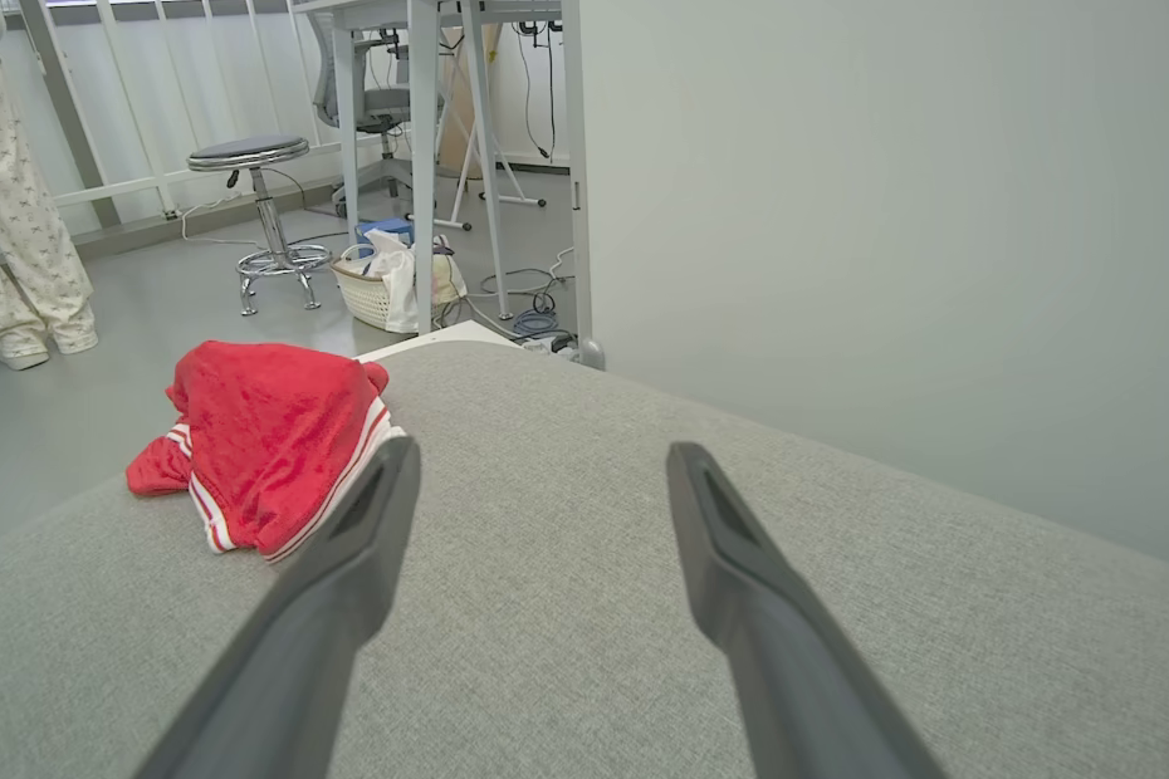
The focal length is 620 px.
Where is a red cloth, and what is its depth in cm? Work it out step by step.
Position in the image: (277, 435)
Edge pixels: (203, 521), (321, 353)
Apparent span = sqrt((321 - 203)^2 + (521 - 353)^2) = 205 px
Actual span ≈ 12.5 cm
Depth = focal length * actual span / apparent span = 620 * 12.5 / 205 = 37.8 cm
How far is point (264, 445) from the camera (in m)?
0.376
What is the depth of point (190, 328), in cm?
179.1
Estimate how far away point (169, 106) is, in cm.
260.0
